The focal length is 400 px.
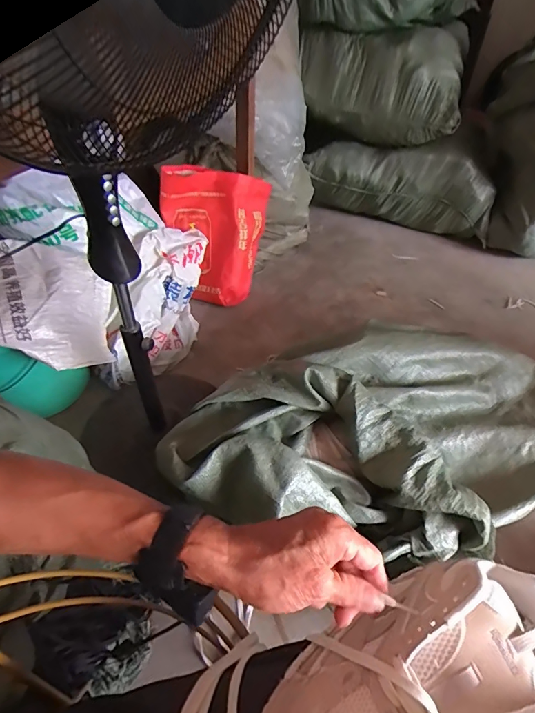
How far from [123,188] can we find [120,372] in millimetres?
475

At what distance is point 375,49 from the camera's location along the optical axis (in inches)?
53.14

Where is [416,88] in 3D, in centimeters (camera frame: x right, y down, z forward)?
(50.6, -91.2, 135.4)

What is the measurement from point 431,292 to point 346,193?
21.98 inches

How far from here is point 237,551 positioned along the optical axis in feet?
0.939

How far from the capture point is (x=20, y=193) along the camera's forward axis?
34.22 inches

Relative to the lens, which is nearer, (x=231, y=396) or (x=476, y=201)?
(x=231, y=396)

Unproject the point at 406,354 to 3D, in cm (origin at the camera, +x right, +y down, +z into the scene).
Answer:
(31.5, -0.5, 90.2)

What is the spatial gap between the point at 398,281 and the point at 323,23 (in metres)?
0.895

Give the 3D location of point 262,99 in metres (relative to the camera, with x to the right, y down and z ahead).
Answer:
(-0.015, -0.752, 1.164)

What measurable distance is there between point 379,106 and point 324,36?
0.294 m

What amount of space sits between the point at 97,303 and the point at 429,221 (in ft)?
4.504

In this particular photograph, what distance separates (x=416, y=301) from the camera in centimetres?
140.5

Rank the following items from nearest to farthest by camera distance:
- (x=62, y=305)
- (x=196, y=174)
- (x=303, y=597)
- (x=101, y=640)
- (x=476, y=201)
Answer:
1. (x=303, y=597)
2. (x=101, y=640)
3. (x=62, y=305)
4. (x=196, y=174)
5. (x=476, y=201)

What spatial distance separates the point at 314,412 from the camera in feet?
2.738

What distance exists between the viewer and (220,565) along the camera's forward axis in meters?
0.278

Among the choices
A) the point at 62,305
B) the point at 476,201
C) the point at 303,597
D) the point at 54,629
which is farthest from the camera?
the point at 476,201

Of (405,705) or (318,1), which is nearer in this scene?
(405,705)

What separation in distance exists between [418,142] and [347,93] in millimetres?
315

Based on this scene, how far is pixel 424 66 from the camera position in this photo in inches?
51.44

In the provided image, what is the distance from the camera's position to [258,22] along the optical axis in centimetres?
45.4

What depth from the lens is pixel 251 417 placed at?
804mm
